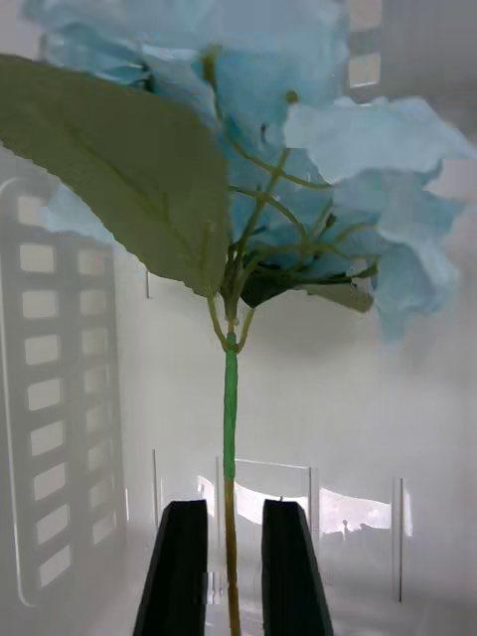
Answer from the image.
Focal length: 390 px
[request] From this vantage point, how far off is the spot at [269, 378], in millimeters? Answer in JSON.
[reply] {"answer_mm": 237}
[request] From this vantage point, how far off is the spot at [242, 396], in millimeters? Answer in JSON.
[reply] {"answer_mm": 242}
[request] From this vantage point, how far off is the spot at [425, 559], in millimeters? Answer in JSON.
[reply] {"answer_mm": 213}
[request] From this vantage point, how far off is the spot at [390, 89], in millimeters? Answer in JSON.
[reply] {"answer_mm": 190}
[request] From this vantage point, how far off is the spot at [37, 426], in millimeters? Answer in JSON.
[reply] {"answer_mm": 210}
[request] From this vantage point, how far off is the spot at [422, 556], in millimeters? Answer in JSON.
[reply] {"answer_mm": 213}
